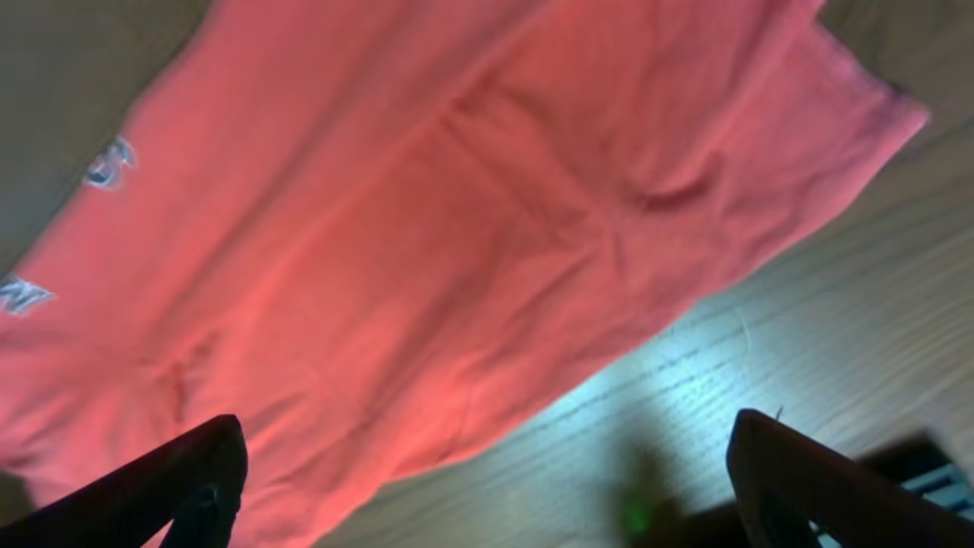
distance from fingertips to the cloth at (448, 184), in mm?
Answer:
Distance is 218 millimetres.
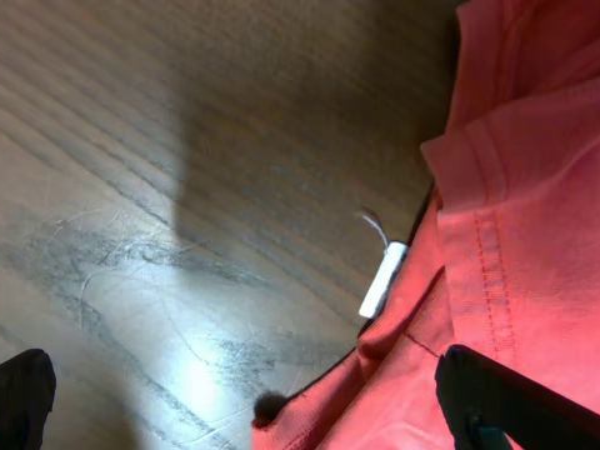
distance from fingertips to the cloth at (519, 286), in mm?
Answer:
Distance is 112 millimetres.
